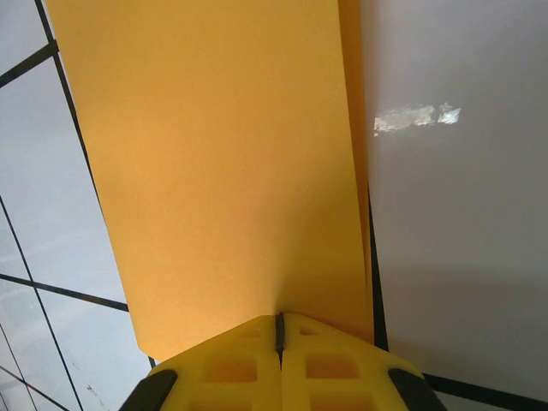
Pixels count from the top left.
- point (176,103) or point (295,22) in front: point (295,22)
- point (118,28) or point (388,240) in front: point (388,240)
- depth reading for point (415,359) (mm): 75
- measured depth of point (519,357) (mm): 63
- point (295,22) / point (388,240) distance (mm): 47
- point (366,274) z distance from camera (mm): 75
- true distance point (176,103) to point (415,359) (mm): 85
